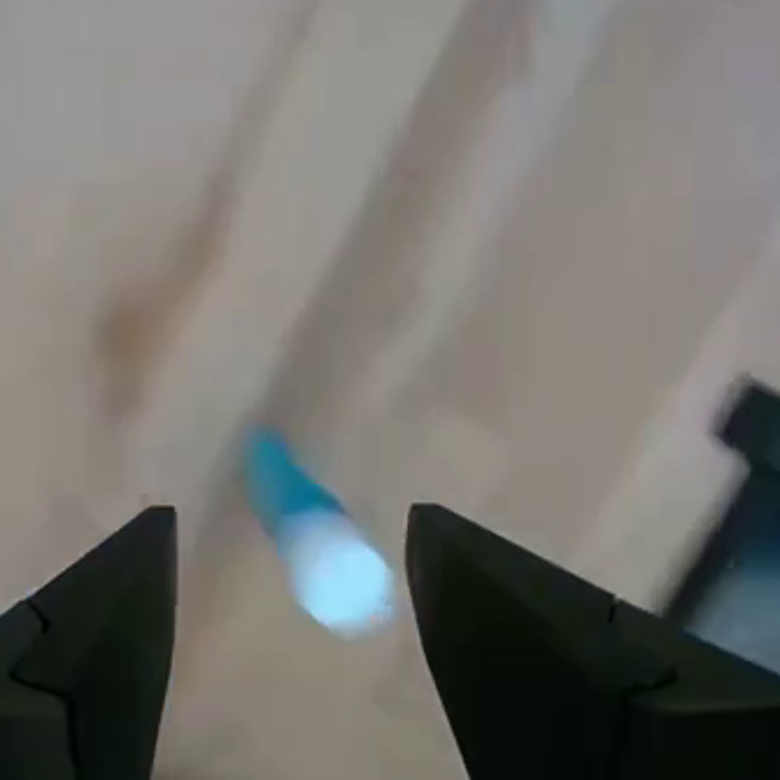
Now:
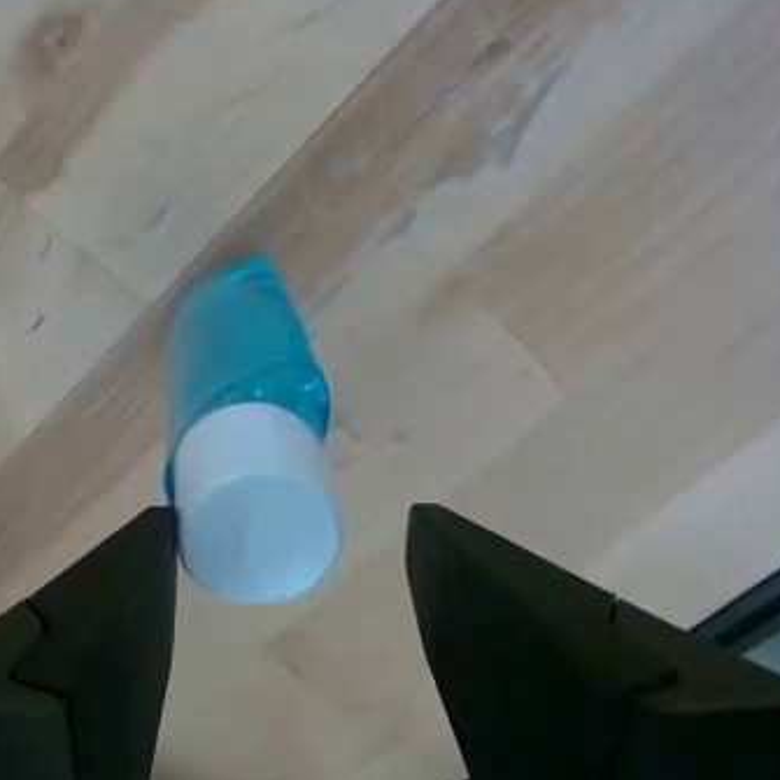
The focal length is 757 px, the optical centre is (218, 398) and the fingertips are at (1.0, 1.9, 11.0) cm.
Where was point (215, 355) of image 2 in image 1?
[266, 490]
